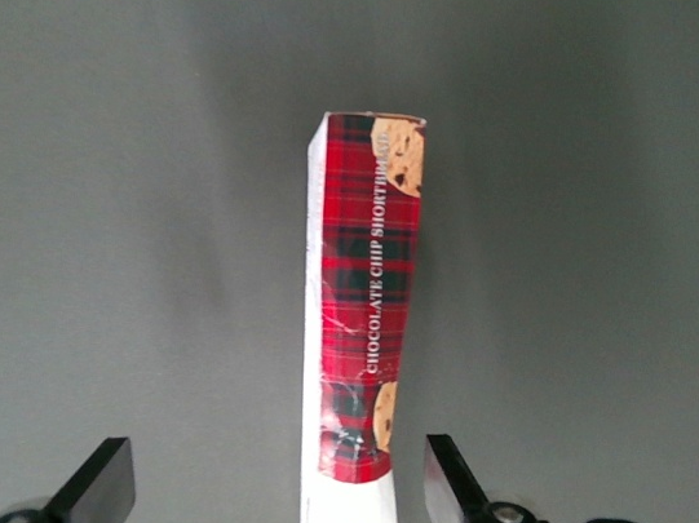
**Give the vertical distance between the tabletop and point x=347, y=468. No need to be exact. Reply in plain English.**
Its height is 9cm.

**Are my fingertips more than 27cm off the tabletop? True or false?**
false

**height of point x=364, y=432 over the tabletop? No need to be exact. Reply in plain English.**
Its height is 9cm.

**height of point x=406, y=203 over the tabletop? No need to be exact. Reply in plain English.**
It's 8cm up.

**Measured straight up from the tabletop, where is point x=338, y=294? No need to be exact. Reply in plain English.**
It's 9cm up.

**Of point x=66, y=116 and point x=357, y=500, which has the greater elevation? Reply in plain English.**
Point x=357, y=500 is higher.

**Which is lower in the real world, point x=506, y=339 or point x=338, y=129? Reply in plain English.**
It's point x=506, y=339.

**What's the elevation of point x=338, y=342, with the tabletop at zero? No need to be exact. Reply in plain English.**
It's 9cm up.

